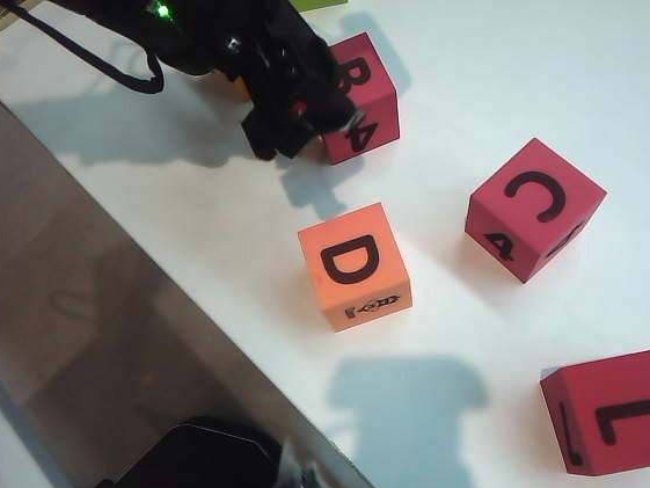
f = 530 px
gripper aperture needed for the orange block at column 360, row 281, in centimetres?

My estimate is 5.0 cm.

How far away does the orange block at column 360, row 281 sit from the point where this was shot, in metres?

About 0.284 m.

